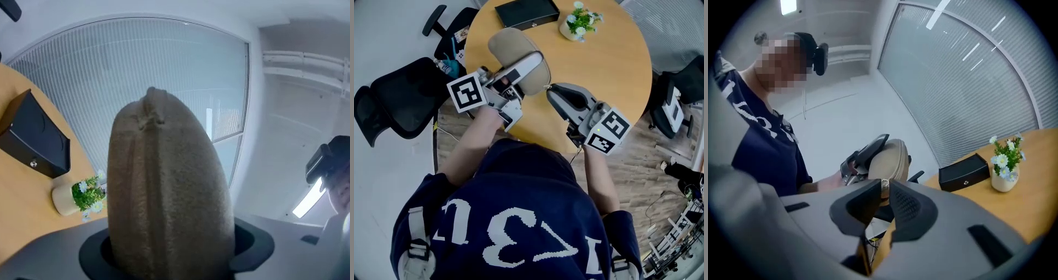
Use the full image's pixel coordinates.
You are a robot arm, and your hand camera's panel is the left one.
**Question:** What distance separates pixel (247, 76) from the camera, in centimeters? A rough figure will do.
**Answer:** Approx. 104 centimeters

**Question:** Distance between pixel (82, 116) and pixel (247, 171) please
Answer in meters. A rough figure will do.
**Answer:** Approx. 2.54 meters

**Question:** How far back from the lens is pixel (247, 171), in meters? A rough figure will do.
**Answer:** Approx. 1.91 meters

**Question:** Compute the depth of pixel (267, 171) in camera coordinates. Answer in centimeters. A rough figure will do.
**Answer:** Approx. 192 centimeters

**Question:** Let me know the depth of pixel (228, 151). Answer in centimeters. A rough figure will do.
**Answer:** Approx. 134 centimeters

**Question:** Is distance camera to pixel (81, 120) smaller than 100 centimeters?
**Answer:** Yes

